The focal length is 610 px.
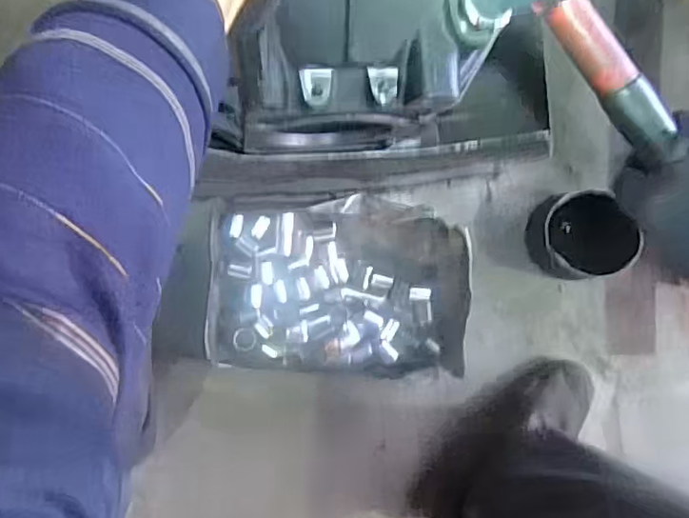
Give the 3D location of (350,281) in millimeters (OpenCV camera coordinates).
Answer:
(7, 27, 739)

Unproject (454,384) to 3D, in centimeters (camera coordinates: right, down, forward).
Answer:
(13.8, 15.7, 76.6)

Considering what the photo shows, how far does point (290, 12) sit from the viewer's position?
0.42m

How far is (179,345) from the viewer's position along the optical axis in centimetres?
71.7

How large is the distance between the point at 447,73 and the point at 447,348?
0.37 meters

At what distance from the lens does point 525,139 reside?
0.64m

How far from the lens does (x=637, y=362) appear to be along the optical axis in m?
0.81

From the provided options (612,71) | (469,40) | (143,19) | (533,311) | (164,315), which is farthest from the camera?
(533,311)

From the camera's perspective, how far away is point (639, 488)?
541 mm

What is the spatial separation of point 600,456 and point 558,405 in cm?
14.3

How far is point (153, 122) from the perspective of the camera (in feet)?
0.75

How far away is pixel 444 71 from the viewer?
0.45 meters

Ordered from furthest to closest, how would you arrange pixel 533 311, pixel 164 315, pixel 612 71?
pixel 533 311 → pixel 164 315 → pixel 612 71

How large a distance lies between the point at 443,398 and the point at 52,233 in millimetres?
647

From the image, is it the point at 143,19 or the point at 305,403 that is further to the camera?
the point at 305,403

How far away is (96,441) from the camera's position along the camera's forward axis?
0.511 feet

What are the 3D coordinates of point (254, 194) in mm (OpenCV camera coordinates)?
(-112, -80, 757)

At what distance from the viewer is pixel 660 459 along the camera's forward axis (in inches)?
30.92

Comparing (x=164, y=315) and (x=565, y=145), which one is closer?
(x=164, y=315)

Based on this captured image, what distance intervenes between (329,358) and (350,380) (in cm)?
4.0

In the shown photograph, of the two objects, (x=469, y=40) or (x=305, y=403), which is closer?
(x=469, y=40)

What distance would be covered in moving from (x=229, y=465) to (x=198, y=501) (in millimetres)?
56

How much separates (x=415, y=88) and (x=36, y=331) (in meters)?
0.36
